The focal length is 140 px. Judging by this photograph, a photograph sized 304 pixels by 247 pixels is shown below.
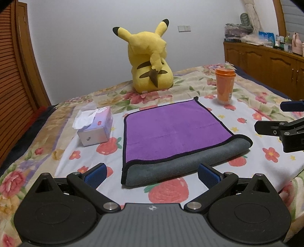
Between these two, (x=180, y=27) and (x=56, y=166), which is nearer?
(x=56, y=166)

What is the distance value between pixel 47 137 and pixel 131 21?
155.8cm

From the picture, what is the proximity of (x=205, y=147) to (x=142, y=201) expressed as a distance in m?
0.196

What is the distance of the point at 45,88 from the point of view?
1.476m

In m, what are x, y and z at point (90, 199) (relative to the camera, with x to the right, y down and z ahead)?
(-0.033, 0.036, 0.063)

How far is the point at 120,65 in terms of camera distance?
1565mm

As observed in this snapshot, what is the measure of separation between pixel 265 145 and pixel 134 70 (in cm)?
73.2

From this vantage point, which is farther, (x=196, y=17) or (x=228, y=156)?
(x=196, y=17)

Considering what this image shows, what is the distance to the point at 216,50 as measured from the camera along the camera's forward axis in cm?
162.5

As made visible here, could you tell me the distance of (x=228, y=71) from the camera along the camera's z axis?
0.425 metres

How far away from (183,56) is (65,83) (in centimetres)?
159.8

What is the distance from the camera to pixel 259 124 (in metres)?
0.150

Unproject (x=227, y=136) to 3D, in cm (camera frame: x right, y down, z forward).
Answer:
(20.1, 1.4, 34.4)

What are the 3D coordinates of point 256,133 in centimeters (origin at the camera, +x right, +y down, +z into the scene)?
(30.0, 0.4, 33.7)

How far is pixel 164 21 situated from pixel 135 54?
0.336 m

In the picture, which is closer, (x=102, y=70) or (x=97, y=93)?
(x=97, y=93)

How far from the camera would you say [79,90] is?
1627mm

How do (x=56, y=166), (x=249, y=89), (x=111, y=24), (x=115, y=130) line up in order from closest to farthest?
(x=56, y=166) < (x=115, y=130) < (x=249, y=89) < (x=111, y=24)

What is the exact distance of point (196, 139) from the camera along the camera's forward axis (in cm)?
36.0

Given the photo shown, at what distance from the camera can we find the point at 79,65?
4.739 ft

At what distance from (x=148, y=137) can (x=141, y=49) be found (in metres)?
0.496

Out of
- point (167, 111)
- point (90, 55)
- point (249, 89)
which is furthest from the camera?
point (90, 55)

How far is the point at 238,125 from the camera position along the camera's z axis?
1.252 feet
